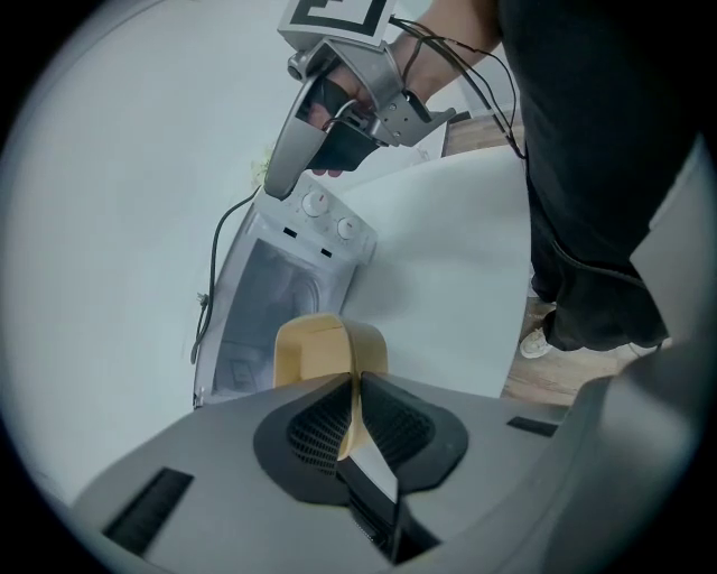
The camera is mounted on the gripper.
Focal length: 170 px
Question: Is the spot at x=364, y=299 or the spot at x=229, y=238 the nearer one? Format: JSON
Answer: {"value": "spot at x=364, y=299"}

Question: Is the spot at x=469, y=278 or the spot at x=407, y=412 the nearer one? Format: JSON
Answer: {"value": "spot at x=407, y=412"}

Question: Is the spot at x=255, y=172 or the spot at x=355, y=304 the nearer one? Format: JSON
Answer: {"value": "spot at x=355, y=304"}

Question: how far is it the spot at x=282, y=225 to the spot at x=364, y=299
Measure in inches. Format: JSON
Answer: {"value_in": 8.1}

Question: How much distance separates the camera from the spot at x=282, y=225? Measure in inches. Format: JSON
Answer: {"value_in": 9.7}

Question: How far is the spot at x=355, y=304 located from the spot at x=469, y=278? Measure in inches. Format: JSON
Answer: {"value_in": 8.7}

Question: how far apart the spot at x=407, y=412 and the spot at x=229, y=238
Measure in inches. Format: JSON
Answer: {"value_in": 23.2}

